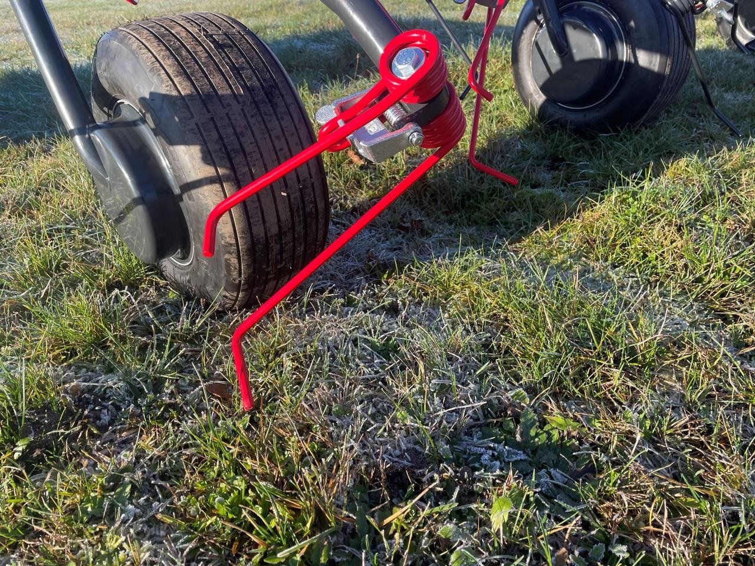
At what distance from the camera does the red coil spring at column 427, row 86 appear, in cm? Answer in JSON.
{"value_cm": 77.2}

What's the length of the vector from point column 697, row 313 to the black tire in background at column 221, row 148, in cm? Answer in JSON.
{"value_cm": 75.1}

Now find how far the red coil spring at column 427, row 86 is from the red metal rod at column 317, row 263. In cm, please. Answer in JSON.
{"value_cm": 25.7}

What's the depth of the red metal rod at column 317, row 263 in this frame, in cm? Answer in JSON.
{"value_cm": 85.2}

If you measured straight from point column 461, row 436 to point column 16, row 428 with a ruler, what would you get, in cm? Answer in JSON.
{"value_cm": 56.5}

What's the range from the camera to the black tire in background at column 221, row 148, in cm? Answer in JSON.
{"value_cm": 86.0}

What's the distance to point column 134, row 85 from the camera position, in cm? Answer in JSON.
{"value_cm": 90.7}

